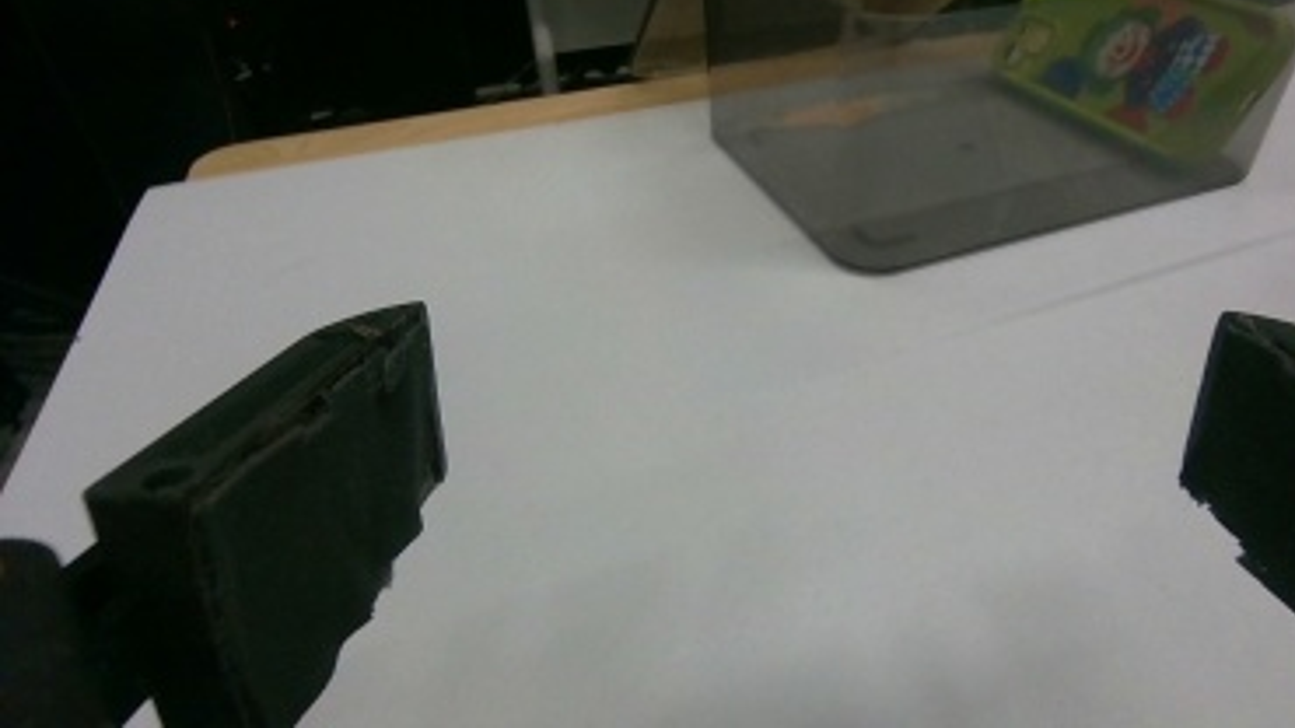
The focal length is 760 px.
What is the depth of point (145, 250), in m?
0.32
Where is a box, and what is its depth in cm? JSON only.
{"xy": [1002, 68], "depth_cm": 26.2}
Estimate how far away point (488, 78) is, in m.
1.61
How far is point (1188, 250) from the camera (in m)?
0.31
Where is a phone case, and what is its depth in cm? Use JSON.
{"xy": [1153, 54], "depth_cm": 28.7}
